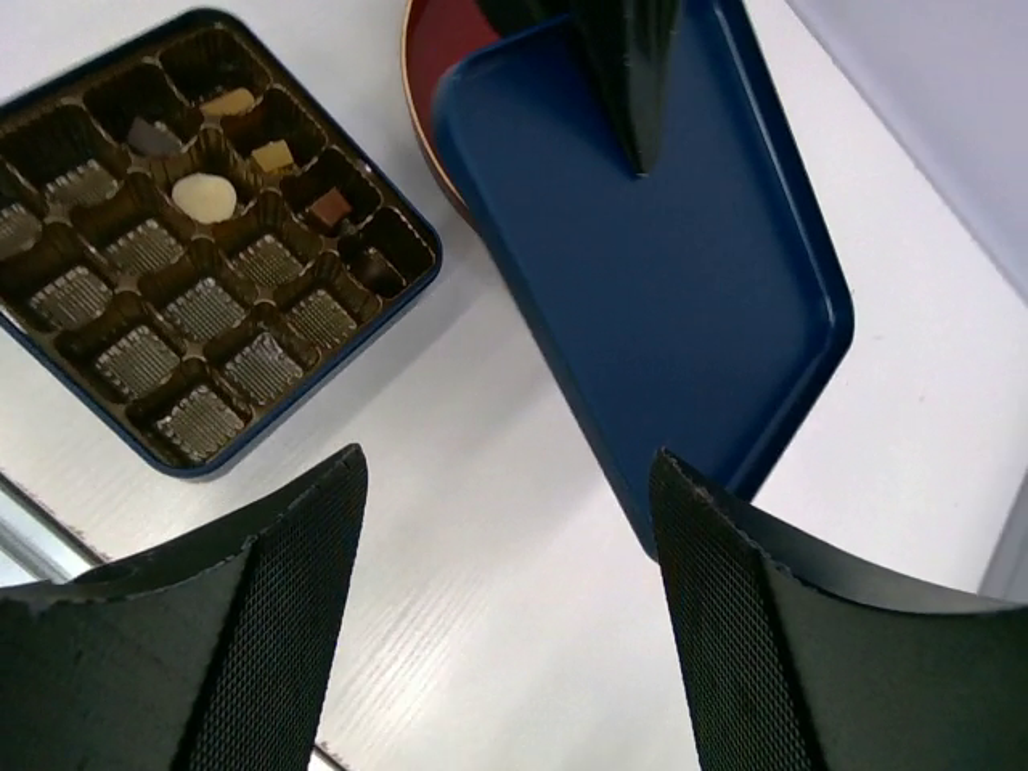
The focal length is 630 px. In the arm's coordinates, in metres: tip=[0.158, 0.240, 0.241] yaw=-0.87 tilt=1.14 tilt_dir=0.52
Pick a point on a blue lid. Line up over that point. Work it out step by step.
Blue lid: at (675, 305)
Where the gripper would land: (362, 500)
Offset right in the picture ≈ 0.085 m
Offset up in the picture ≈ 0.066 m
Picture right, in the arm's axes = (cos(yaw), sin(yaw)) = (cos(-0.87), sin(-0.87)) = (0.645, -0.764)
Picture up, in the arm's axes = (-sin(yaw), cos(yaw)) = (0.764, 0.645)
Move = offset right * picture right + offset up * picture up = 0.085 * (0.645, -0.764) + 0.066 * (0.764, 0.645) = (0.105, -0.022) m
Goal = tip + move = (0.158, 0.240) + (0.105, -0.022) = (0.263, 0.218) m
Length of the move = sqrt(0.105^2 + (-0.022)^2) = 0.107 m
Lined up already (within 0.02 m)? 0.107 >= 0.02, so no
